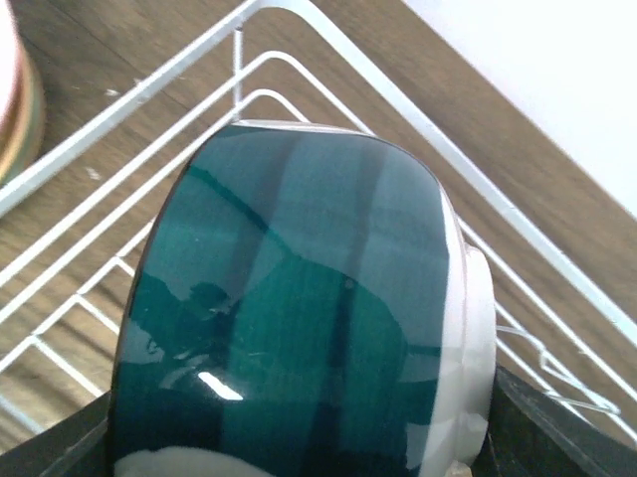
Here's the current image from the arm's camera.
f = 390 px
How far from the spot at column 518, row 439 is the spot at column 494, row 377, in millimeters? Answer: 19 millimeters.
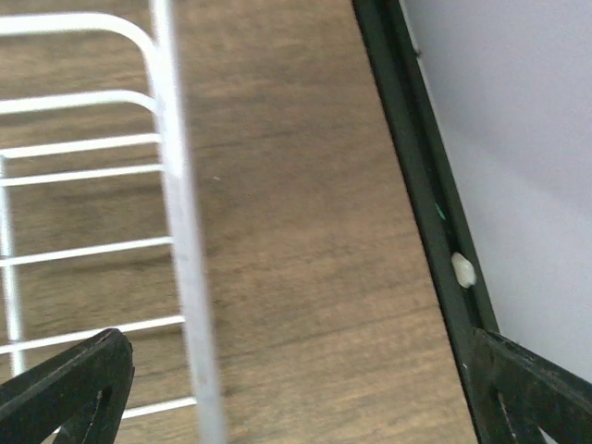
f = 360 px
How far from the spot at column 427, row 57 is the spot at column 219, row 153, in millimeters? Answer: 153 millimeters.
